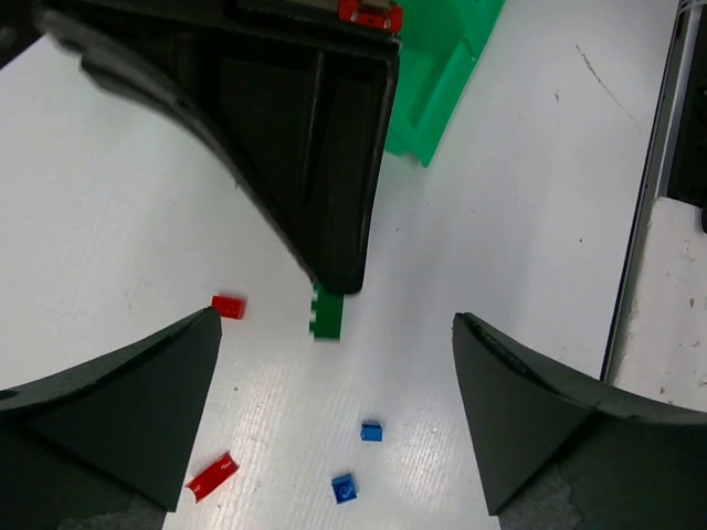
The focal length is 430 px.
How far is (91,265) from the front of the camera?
35.5 cm

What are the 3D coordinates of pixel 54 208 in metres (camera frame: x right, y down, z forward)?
(-0.252, -0.050, 0.362)

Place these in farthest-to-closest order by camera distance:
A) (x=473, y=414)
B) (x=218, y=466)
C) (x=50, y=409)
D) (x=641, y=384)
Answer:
(x=641, y=384) → (x=218, y=466) → (x=473, y=414) → (x=50, y=409)

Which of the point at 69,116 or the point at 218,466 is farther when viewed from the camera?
the point at 69,116

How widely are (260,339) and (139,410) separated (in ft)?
0.845

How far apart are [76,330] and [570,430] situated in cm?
37.9

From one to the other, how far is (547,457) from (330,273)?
3.49 inches

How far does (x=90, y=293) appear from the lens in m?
0.351

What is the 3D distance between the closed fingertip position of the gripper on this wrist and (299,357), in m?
0.210

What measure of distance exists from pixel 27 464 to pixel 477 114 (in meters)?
0.399

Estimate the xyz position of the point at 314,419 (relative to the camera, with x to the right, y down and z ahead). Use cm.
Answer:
(-3.0, 12.0, 34.1)

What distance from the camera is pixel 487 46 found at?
39.9 cm

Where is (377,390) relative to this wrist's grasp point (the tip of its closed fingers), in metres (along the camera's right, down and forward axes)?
(0.026, 0.080, 0.197)

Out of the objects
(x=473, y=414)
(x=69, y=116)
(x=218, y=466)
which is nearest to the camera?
(x=473, y=414)

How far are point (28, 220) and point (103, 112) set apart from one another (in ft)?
0.368

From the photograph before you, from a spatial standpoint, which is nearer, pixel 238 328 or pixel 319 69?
pixel 319 69

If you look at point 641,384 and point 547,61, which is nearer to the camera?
point 641,384

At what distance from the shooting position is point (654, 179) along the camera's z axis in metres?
0.380

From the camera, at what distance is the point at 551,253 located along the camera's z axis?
0.369 metres

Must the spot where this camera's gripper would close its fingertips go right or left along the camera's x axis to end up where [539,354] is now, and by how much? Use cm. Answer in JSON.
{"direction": "right", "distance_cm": 5.1}

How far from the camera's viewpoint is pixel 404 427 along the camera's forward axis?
0.342 meters

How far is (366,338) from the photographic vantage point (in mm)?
352

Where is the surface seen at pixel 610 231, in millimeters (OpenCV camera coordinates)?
(225, -32, 373)

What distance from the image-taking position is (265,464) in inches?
13.17

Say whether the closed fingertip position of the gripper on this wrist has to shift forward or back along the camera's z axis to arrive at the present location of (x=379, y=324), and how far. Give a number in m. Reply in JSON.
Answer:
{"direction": "forward", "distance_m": 0.205}

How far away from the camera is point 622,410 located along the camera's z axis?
68 mm

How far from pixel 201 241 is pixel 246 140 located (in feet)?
0.795
